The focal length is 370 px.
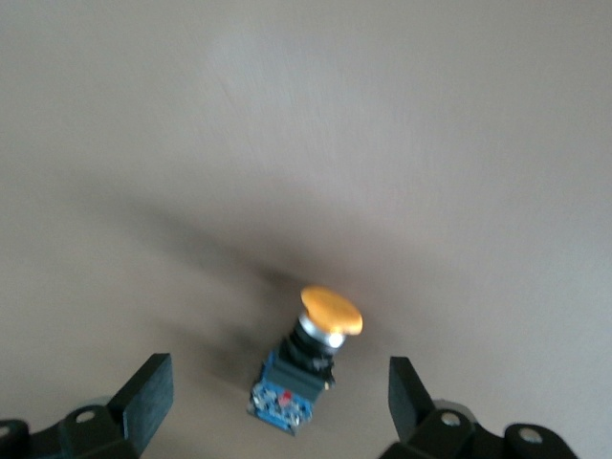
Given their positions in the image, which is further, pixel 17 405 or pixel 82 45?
pixel 17 405

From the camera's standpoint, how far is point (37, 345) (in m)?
0.234

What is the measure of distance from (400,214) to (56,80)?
0.214 m

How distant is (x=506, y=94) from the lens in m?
0.212

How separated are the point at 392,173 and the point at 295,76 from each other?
7.9cm

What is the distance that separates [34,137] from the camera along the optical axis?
0.214m

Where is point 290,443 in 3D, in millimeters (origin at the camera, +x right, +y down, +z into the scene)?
(-12, 142, 246)

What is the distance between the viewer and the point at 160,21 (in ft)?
0.674

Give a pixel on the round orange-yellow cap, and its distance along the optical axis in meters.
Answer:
(326,327), 0.206 meters

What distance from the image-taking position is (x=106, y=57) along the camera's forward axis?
0.683 ft

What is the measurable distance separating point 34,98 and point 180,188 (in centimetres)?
9.7

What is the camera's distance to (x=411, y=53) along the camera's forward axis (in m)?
0.208

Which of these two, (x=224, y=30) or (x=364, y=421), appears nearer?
(x=224, y=30)

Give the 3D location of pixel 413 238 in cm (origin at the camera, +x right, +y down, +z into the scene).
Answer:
(6.4, 0.5, 22.5)

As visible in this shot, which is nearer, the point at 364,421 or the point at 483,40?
the point at 483,40

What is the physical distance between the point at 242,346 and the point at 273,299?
0.121 ft

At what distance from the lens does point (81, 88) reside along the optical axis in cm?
21.1

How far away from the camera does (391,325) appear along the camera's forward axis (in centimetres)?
23.3
